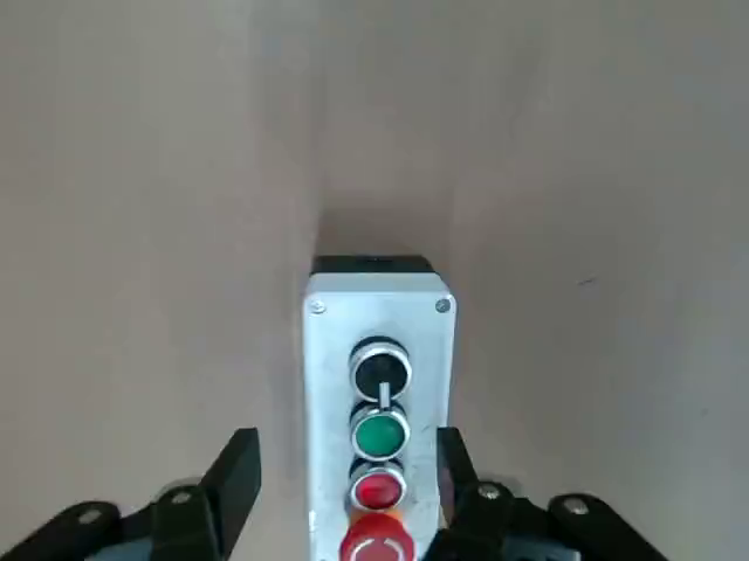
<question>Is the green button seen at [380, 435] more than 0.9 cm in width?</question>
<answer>Yes.</answer>
